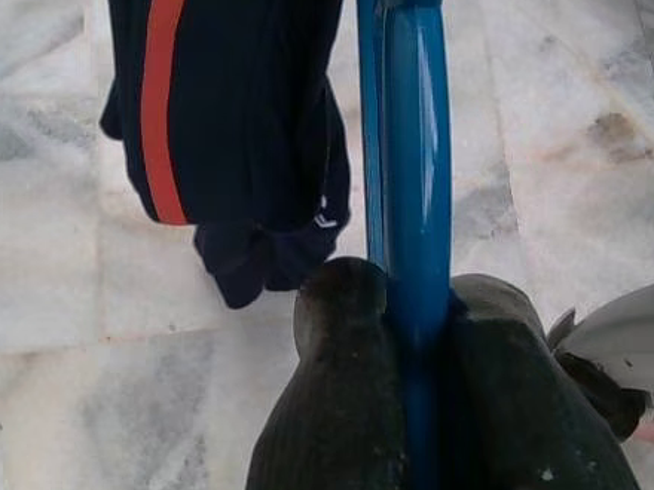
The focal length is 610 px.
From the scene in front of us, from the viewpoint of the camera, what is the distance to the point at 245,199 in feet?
1.071

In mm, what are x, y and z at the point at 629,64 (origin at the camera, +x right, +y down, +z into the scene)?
(542, -324, 1051)

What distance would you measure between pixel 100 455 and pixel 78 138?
0.427 meters

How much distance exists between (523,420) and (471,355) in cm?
1.1

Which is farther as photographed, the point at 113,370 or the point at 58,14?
the point at 58,14

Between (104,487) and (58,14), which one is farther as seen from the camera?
(58,14)

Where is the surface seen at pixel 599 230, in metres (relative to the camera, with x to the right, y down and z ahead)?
(0.432, -0.022, 0.925)

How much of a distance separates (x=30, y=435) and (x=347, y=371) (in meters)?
0.776

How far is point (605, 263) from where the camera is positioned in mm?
907

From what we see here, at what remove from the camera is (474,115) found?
96.8 centimetres

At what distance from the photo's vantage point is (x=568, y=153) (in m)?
0.967

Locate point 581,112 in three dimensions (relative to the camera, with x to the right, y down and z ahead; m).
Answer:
(0.433, -0.226, 1.000)

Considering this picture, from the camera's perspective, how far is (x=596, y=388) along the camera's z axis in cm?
41.0

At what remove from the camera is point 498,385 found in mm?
63

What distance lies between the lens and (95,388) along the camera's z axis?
75.2 cm

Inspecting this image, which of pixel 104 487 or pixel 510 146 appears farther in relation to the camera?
pixel 510 146

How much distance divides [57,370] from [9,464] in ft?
0.378

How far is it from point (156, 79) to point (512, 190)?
74.5 cm

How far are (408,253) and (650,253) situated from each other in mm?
985

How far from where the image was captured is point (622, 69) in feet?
3.426

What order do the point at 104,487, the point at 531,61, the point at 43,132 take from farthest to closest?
the point at 531,61 → the point at 43,132 → the point at 104,487

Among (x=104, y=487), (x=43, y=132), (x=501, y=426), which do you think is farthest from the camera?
(x=43, y=132)

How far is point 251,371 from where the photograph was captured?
78.2cm
